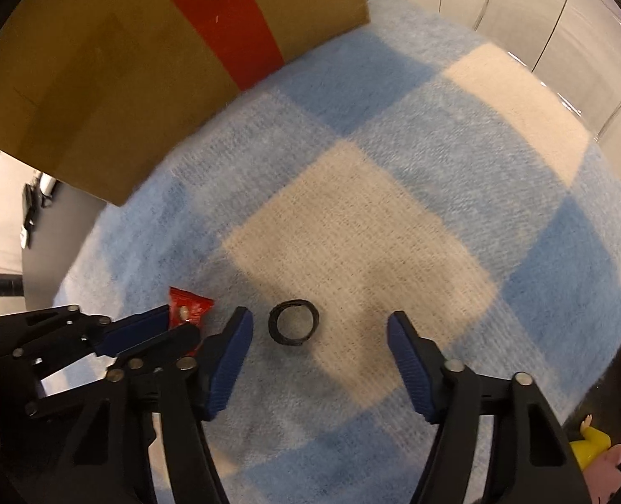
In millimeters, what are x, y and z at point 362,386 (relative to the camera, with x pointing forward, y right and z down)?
(123, 27, 72)

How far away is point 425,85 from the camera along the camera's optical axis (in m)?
0.142

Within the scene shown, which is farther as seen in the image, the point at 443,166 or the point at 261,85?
the point at 261,85

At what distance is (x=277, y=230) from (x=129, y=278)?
0.133 meters

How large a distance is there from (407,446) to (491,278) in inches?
4.24

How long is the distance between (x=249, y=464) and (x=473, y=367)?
0.508 feet

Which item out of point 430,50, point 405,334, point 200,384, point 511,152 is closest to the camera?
point 200,384

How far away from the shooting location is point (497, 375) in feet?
0.345

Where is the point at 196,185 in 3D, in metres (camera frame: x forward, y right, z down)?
(0.166, -0.081, -0.047)

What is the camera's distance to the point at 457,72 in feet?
0.453

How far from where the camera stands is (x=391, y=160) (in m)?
0.139

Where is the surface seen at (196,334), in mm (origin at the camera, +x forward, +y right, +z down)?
(133, -66, 48)

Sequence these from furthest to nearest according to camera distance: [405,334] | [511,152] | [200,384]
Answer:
[511,152]
[405,334]
[200,384]

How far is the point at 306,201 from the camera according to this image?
14.6 centimetres

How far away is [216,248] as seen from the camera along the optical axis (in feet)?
0.505

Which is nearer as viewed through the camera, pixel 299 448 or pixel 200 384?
pixel 200 384

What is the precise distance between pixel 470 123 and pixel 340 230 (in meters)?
0.115

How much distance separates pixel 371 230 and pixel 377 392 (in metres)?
0.089

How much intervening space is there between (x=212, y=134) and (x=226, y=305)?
0.124 meters

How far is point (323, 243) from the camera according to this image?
14.0 cm

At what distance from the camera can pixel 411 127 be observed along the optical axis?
0.458 feet

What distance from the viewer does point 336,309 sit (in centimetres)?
13.3

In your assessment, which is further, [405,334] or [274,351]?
[274,351]
